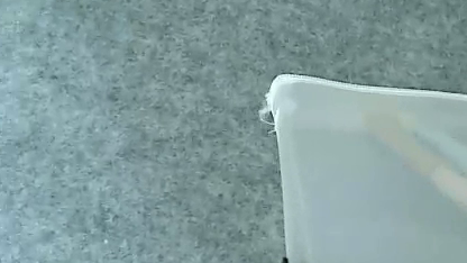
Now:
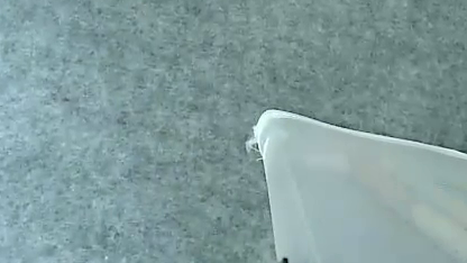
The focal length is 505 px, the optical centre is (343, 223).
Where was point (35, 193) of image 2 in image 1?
[28, 178]
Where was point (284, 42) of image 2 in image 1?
[280, 3]
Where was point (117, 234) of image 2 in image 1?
[115, 216]
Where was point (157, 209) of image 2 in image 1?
[156, 189]
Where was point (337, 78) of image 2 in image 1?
[338, 39]
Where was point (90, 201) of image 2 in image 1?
[86, 183]
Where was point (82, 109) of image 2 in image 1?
[71, 87]
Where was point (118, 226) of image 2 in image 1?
[116, 208]
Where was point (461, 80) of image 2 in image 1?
out of view
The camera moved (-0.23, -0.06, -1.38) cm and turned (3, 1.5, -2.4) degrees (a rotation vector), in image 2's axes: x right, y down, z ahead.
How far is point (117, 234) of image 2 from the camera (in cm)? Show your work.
Match in image 1: (115, 216)
Lens distortion: small
Without the rotation = (115, 216) rotated by (-3, -1.5, 2.4) degrees = (99, 233)
Shift in x = 99 − 117 = -18 px
Pixels from centre = 99 − 343 = -244 px
Depth = (focal length × move right − pixels from centre × move ahead) ÷ shift = (505 × (-0.23) − (-244) × (-1.38)) ÷ (-18) = (-116.15 − 336.72) ÷ (-18) = -452.87 ÷ (-18) = 25.2 cm
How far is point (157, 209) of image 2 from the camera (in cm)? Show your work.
Match in image 1: (156, 189)
Lens distortion: small
Without the rotation = (156, 189) rotated by (-3, -1.5, 2.4) degrees = (142, 207)
Shift in x = 142 − 157 = -15 px
Pixels from centre = 142 − 343 = -201 px
Depth = (focal length × move right − pixels from centre × move ahead) ÷ shift = (505 × (-0.23) − (-201) × (-1.38)) ÷ (-15) = (-116.15 − 277.38) ÷ (-15) = -393.53 ÷ (-15) = 26.2 cm
